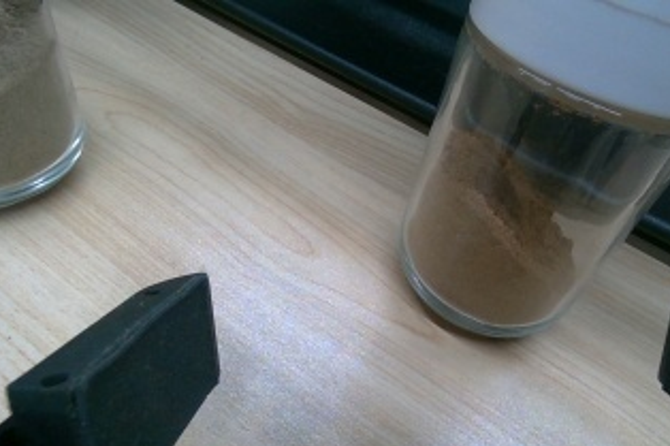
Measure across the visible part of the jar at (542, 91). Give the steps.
Physical span ≈ 5.7 cm
Endpoints: (463, 27), (662, 188)
Apparent span = √((662 − 463)² + (188 − 27)²) = 256 px
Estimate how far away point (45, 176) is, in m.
0.139
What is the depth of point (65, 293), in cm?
12.4
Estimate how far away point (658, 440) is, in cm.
13.5
